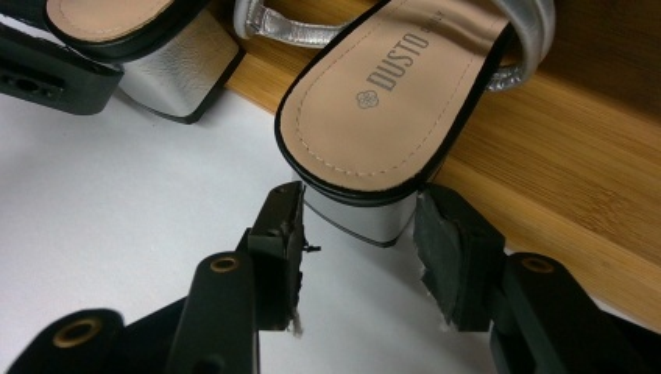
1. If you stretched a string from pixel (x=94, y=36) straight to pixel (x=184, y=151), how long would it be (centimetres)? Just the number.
6.7
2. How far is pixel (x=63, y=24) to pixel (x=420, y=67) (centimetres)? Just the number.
13.2
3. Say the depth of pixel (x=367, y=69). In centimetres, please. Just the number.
11.8
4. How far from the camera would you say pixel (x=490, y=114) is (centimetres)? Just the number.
15.6
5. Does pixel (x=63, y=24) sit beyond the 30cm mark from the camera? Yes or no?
no
